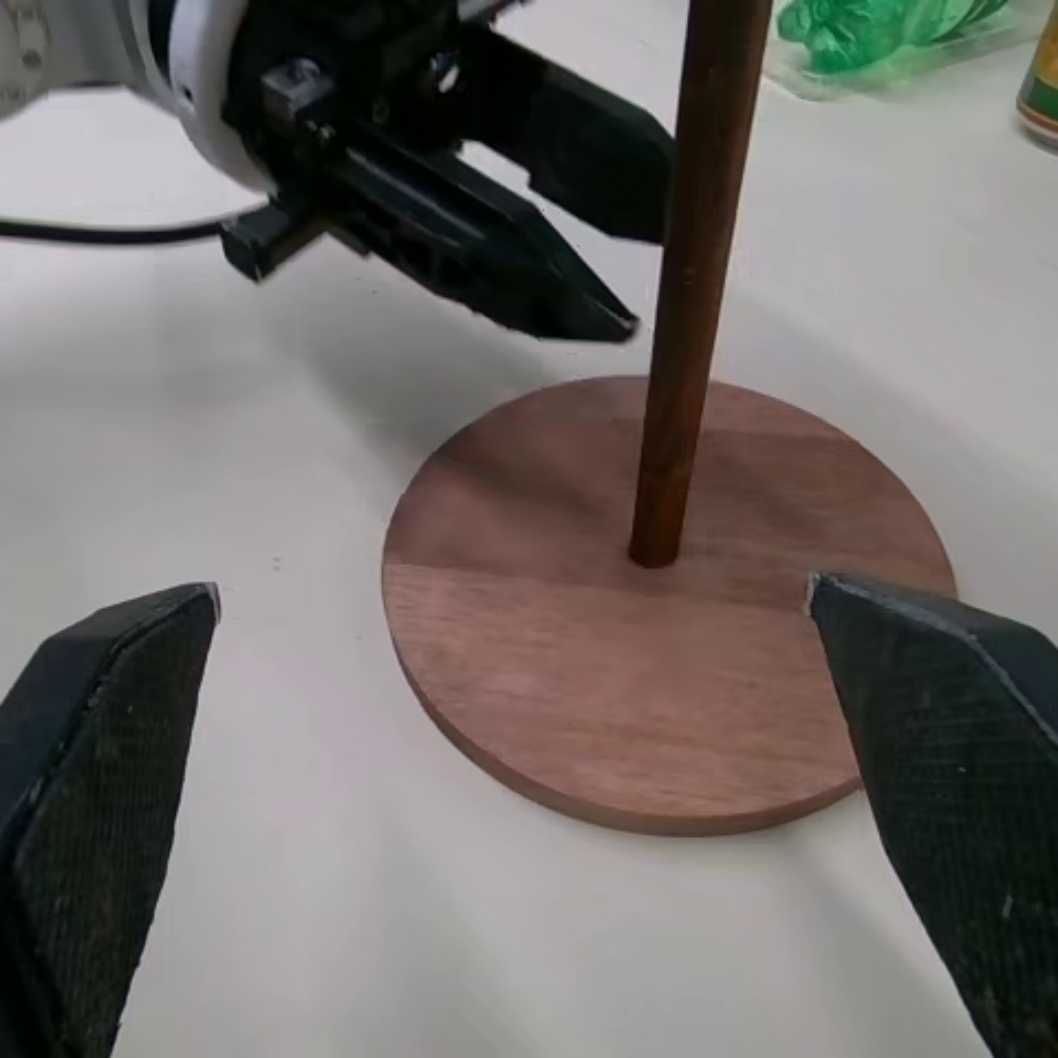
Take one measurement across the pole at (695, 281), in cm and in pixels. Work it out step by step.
Physical size ~ 1.2 cm
Opposite edges: (659, 276), (724, 286)
Size in pixels = sqrt((724 - 659)**2 + (286 - 276)**2) = 66 px
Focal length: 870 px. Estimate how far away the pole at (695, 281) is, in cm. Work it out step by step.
Distance from the camera = focal length * physical size / size in pixels = 870 * 1.2 / 66 = 15.8 cm
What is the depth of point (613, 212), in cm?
21.7
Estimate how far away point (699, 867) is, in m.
0.174
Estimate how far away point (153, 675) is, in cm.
8.0
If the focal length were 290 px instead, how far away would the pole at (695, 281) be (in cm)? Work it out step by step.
Distance from the camera = focal length * physical size / size in pixels = 290 * 1.2 / 66 = 5.3 cm
